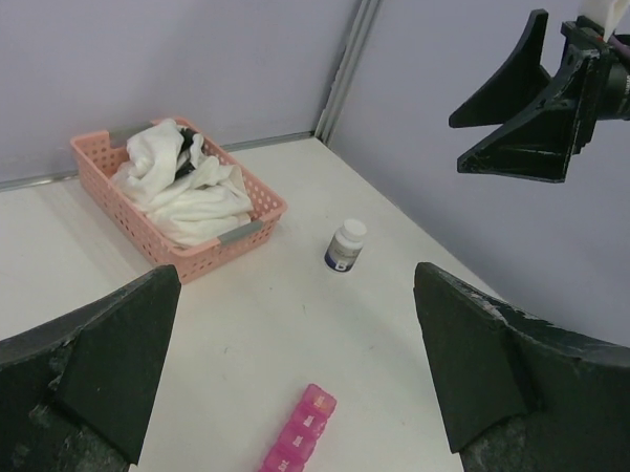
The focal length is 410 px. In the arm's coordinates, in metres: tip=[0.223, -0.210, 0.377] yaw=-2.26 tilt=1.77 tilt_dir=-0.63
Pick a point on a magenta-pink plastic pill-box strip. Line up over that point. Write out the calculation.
Magenta-pink plastic pill-box strip: at (292, 448)
Spot straight below the gripper: below the picture
Gap right in the picture ≈ 0.094 m
Gap up in the picture ≈ 0.080 m
Picture right, in the arm's axes = (cos(yaw), sin(yaw)) = (cos(-2.26), sin(-2.26)) = (-0.636, -0.772)
Picture up, in the arm's axes = (-sin(yaw), cos(yaw)) = (0.772, -0.636)
Move = gap right × picture right + gap up × picture up = 0.094 × (-0.636, -0.772) + 0.080 × (0.772, -0.636) = (0.002, -0.123) m
New position = tip + move = (0.223, -0.210) + (0.002, -0.123) = (0.225, -0.333) m
Length of the move = √(0.002² + (-0.123)²) = 0.123 m
Lined up to begin with (within 0.02 m)? 0.123 ≥ 0.02, so no
